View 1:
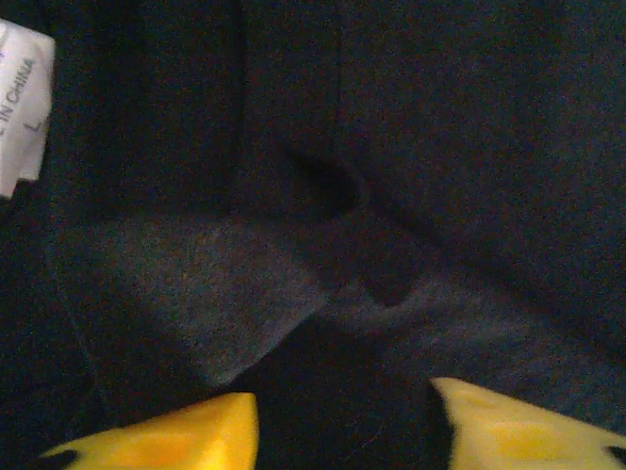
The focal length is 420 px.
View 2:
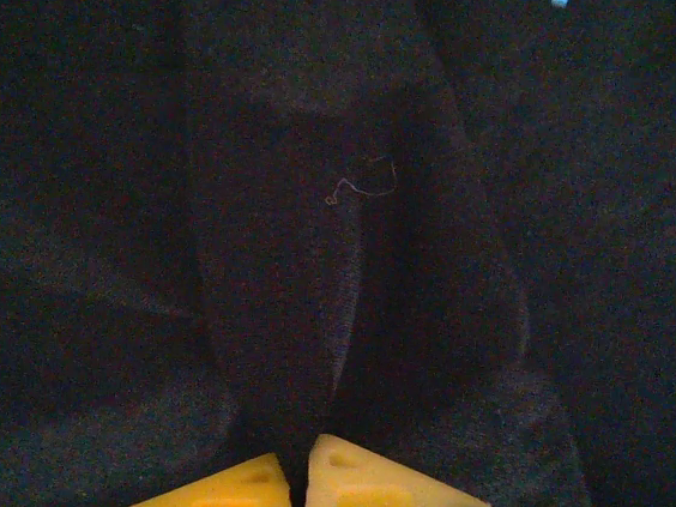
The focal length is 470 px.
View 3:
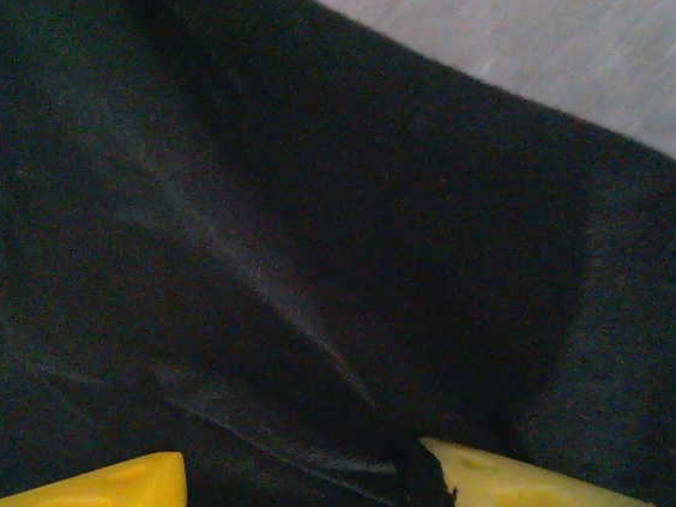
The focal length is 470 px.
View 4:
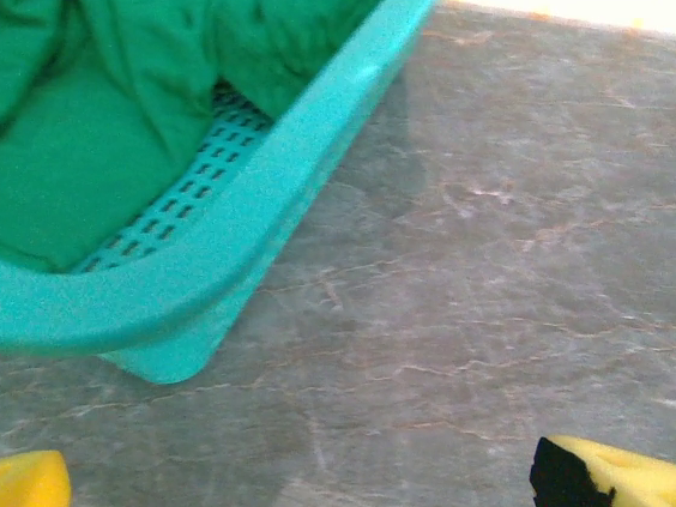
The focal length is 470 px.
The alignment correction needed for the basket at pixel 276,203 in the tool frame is 4 mm to the left and 49 mm up.
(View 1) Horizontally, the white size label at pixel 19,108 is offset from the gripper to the left.
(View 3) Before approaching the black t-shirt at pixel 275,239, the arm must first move 5 mm to the left and 39 mm up.
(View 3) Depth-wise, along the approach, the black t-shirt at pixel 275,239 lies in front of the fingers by 23 mm.
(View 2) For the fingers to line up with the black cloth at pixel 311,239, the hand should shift 2 mm to the right.
